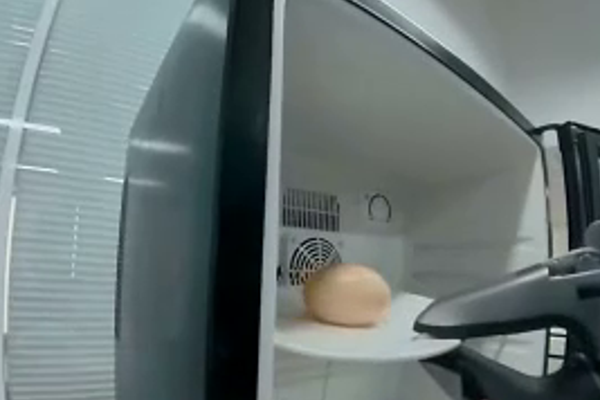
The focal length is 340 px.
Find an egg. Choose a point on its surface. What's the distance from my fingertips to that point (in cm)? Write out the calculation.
Where the fingertips would meet: pixel (292, 398), depth ≈ 11.0 cm
Egg: pixel (342, 295), depth ≈ 23.3 cm
Ahead = object depth - fingertip depth = 23.3 - 11.0 = 12.3 cm
Right of the fingertips ≈ 4.4 cm
Down from the fingertips ≈ -1.6 cm
Straight-line distance = √(ahead² + right² + down²) = √(12.3² + 4.4² + (-1.6)²) = 13.2 cm
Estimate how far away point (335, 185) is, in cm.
43.5
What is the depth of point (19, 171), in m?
0.696
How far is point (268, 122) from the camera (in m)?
0.139
